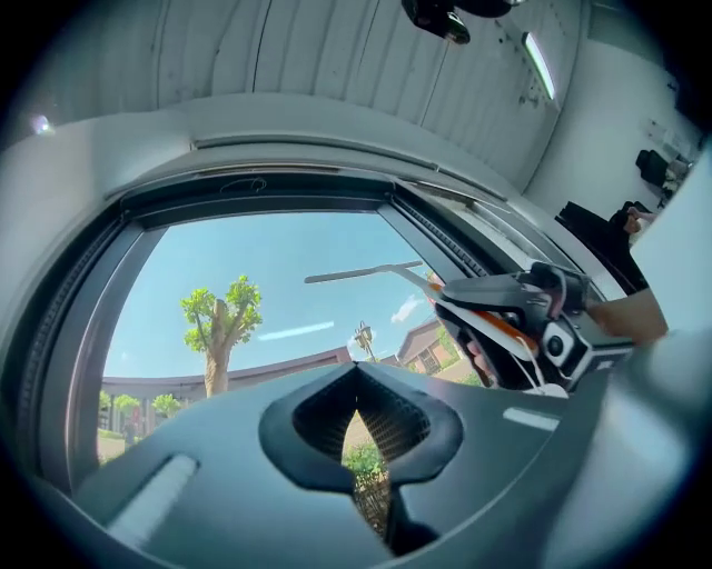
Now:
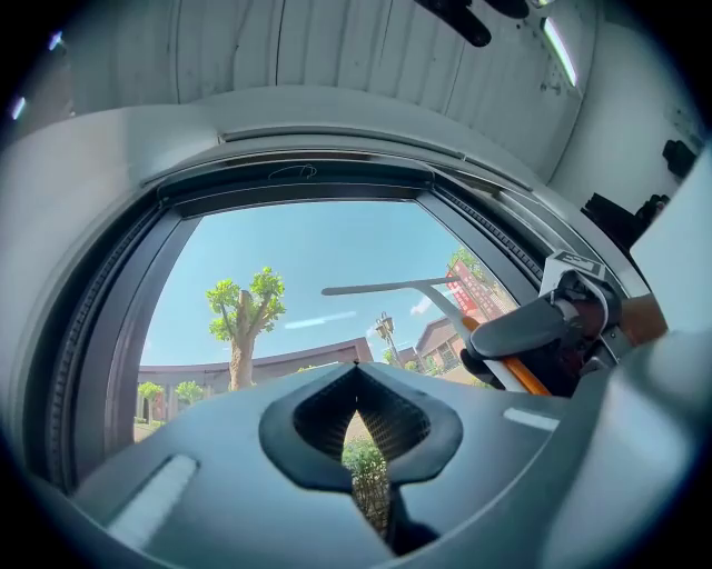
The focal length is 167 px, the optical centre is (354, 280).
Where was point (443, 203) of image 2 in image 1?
[401, 215]
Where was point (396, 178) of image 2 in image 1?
[353, 190]
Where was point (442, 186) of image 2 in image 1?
[401, 197]
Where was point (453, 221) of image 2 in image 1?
[410, 234]
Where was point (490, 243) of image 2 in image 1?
[445, 257]
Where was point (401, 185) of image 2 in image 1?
[361, 196]
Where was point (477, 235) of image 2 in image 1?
[433, 248]
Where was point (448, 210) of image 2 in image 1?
[406, 222]
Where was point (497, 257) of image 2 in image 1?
[453, 271]
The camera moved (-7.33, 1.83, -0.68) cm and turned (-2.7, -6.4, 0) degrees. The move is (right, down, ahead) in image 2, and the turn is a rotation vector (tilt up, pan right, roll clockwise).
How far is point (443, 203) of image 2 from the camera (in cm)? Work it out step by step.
Same point in image 1: (401, 215)
Lens distortion: too large to triangulate
Depth ≈ 42.1 cm
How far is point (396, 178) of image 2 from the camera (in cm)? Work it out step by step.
Same point in image 1: (353, 190)
Lens distortion: too large to triangulate
Depth ≈ 42.5 cm
